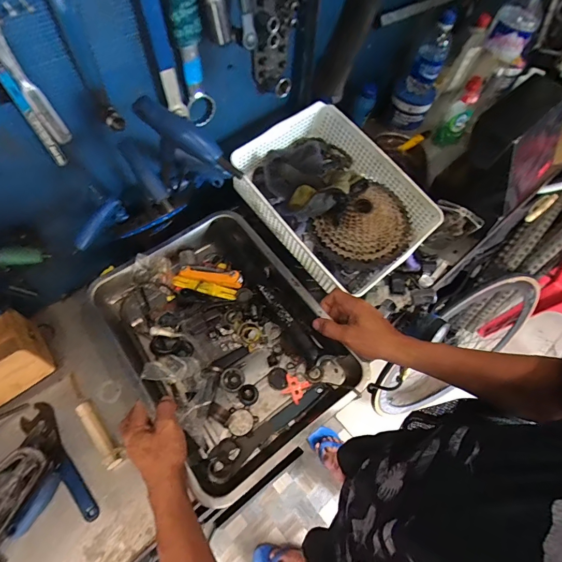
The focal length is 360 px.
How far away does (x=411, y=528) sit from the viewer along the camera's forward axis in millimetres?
296

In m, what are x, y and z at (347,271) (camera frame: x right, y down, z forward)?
(0.118, -0.016, 0.640)

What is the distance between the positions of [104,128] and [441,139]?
2.629ft

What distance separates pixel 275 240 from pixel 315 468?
0.967m

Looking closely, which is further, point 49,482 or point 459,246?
point 459,246

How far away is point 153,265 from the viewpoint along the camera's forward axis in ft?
1.997

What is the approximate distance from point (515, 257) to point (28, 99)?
1144 mm

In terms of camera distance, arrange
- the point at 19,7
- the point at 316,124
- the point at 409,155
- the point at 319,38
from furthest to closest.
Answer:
the point at 409,155
the point at 316,124
the point at 319,38
the point at 19,7

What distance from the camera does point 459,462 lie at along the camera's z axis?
334 millimetres

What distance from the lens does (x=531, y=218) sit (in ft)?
3.174

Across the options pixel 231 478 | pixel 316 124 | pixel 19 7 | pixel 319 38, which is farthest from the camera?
pixel 316 124

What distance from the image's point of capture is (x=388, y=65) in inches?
31.90

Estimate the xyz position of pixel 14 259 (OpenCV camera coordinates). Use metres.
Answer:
(-0.340, -0.028, 0.460)

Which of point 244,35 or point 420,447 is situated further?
point 244,35

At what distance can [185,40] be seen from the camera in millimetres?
466

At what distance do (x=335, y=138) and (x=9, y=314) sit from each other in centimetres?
65.8

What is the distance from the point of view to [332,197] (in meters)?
0.615

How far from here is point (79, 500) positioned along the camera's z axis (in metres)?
0.506

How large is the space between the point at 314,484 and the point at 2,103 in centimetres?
132.5

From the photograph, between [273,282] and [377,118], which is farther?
[377,118]

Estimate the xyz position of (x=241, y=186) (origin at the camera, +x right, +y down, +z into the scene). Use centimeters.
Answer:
(-7.0, -16.8, 64.1)

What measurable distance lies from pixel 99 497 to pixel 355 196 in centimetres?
61.2

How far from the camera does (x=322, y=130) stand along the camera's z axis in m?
0.751
